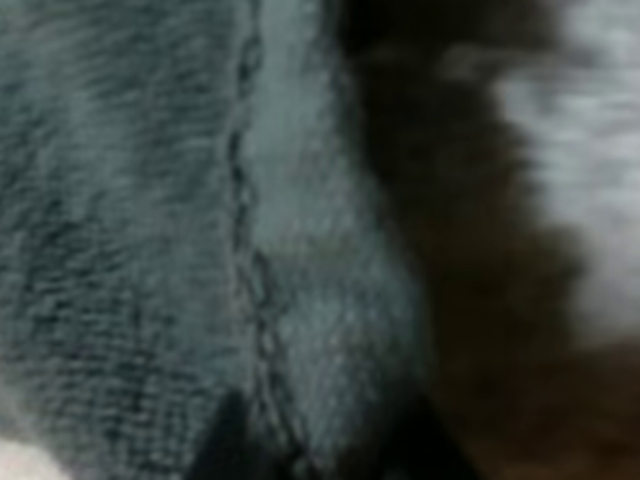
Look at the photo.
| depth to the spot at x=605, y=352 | 0.097 m |
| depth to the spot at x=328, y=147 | 0.101 m |
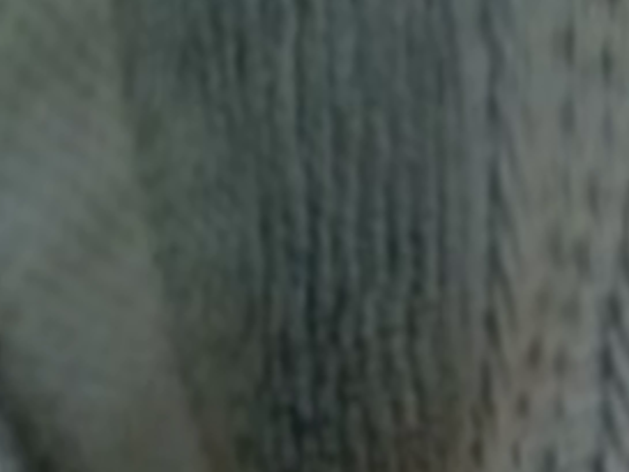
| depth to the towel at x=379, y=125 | 0.107 m |
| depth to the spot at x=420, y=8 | 0.105 m |
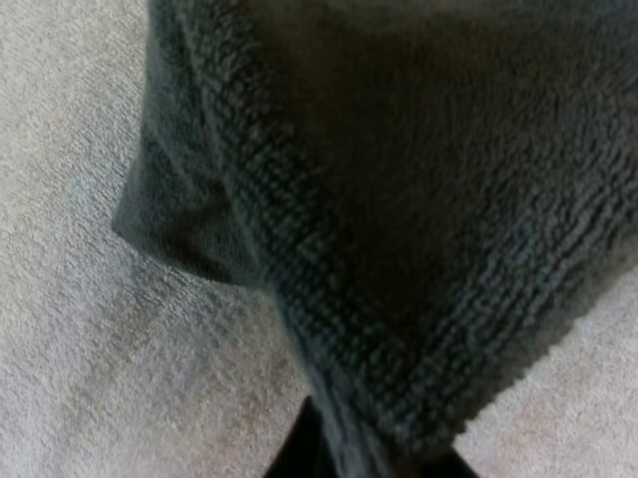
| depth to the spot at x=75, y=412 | 0.314 m |
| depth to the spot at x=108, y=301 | 0.293 m |
